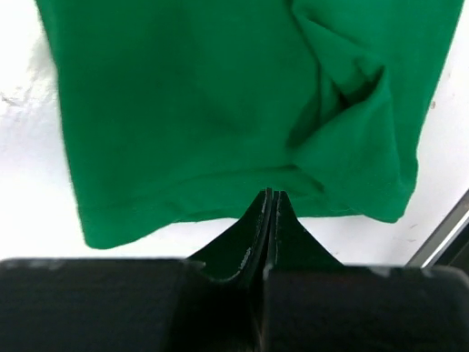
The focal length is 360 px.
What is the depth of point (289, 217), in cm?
10.9
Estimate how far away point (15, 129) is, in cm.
14.5
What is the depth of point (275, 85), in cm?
17.1
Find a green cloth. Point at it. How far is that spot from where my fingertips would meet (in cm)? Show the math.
Where the fingertips would meet: at (273, 197), depth ≈ 14.9 cm
Green cloth: at (231, 65), depth ≈ 16.0 cm
Ahead = object depth − fingertip depth = 16.0 − 14.9 = 1.1 cm
Right of the fingertips ≈ -2.0 cm
Down from the fingertips ≈ -5.8 cm
Total distance = √(ahead² + right² + down²) = √(1.1² + (-2.0)² + (-5.8)²) = 6.2 cm
